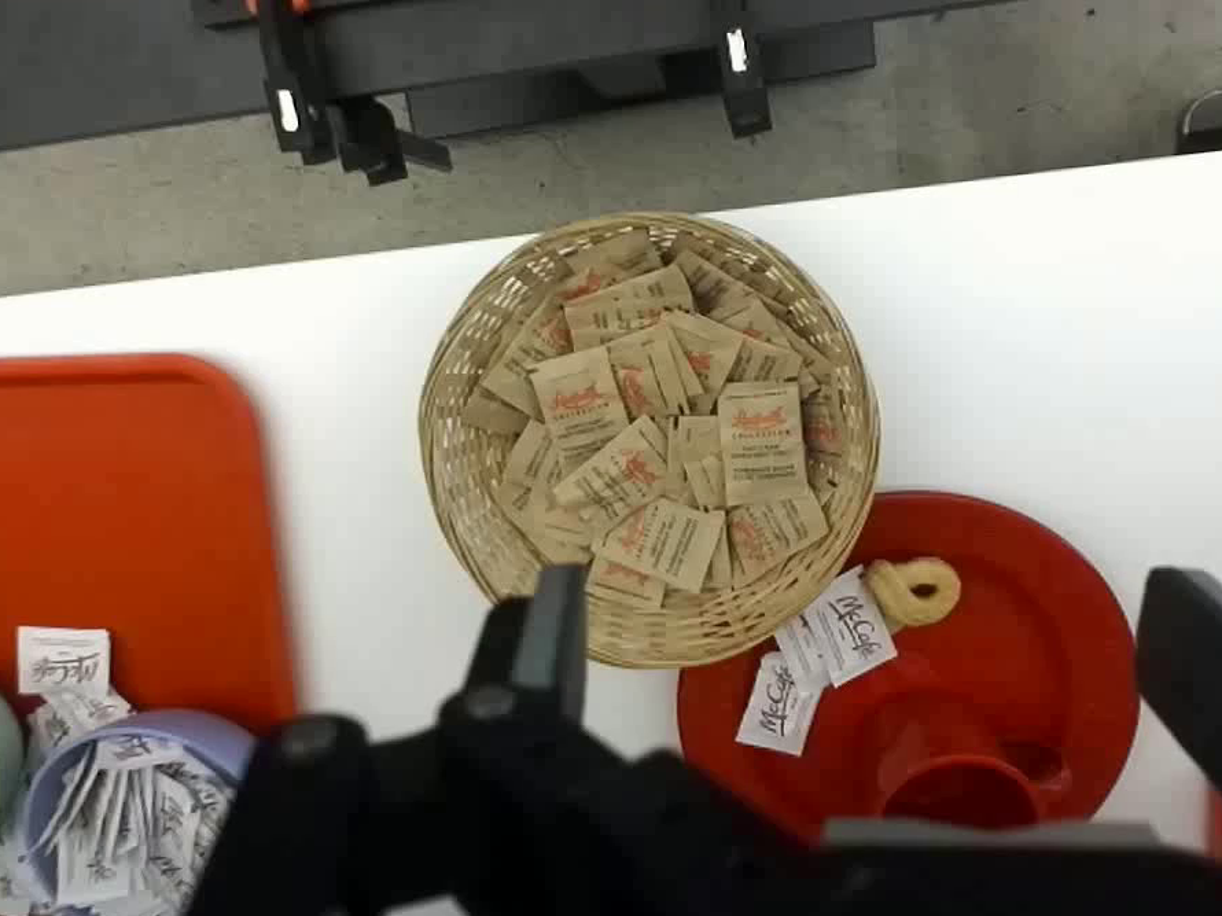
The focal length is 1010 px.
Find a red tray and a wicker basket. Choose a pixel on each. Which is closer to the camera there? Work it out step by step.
Red tray: pixel (48, 508), depth ≈ 62.9 cm
Wicker basket: pixel (452, 411), depth ≈ 52.6 cm
Compare the depths: 52.6 < 62.9
Closer to the camera: wicker basket
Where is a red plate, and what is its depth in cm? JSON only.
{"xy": [1064, 620], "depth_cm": 59.1}
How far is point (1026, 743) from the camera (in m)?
0.62
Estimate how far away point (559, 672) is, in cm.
12.7
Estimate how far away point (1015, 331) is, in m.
0.56
